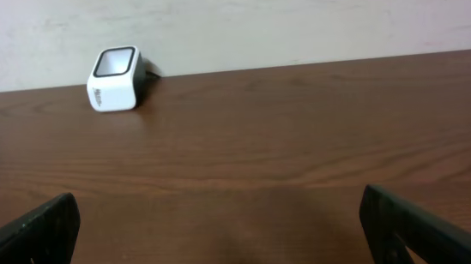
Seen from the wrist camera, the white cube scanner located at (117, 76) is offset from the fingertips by seventeen centimetres left.
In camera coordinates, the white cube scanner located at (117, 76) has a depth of forty-eight centimetres.
